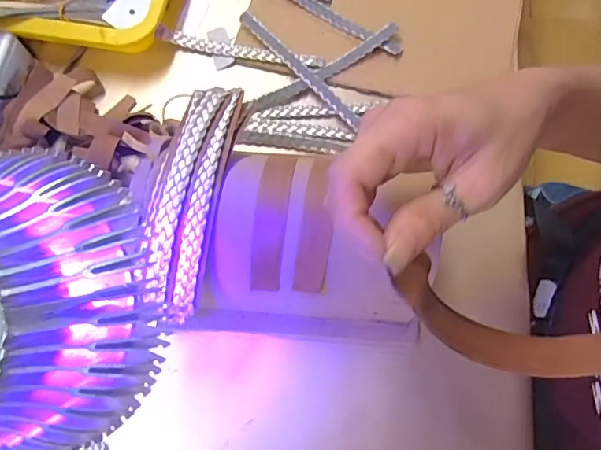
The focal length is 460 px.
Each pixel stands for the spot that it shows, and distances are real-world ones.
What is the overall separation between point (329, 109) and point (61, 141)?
25.7cm

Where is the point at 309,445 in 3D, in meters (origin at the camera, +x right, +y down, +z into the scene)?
(0.006, 0.165, 0.346)

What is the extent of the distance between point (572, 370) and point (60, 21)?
481 millimetres

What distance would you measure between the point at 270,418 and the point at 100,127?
285 millimetres

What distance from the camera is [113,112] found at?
431 millimetres

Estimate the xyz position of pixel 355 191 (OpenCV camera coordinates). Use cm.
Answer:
(2.2, -1.3, 18.8)

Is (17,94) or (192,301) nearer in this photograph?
(192,301)

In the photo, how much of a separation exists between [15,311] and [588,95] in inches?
10.95

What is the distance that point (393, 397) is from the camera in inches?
13.96

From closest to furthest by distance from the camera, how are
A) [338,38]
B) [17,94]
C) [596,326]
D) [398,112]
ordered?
1. [398,112]
2. [596,326]
3. [17,94]
4. [338,38]

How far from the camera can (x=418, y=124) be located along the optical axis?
19.4cm

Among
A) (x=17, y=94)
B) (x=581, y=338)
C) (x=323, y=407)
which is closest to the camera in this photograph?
(x=581, y=338)

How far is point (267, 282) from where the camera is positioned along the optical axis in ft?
1.031

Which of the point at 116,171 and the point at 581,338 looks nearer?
the point at 581,338

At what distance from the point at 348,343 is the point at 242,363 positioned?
85 mm

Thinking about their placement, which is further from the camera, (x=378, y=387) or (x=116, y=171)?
(x=116, y=171)

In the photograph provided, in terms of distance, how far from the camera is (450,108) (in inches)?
7.82

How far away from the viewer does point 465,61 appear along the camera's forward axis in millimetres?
691

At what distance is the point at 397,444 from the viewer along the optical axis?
345 mm

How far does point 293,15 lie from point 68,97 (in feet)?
0.792

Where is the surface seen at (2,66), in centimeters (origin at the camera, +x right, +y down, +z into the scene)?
(-27.8, -14.8, 41.4)

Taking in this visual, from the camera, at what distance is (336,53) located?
0.482m

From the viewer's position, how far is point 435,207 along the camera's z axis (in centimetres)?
20.3
